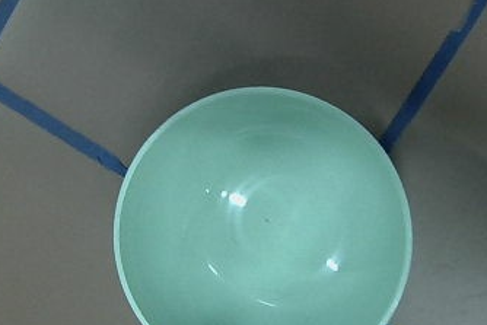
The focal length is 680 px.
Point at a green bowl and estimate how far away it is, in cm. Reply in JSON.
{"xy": [264, 235], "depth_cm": 38.3}
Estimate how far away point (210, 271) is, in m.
0.379
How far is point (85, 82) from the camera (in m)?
0.393
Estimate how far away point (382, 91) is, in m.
0.386
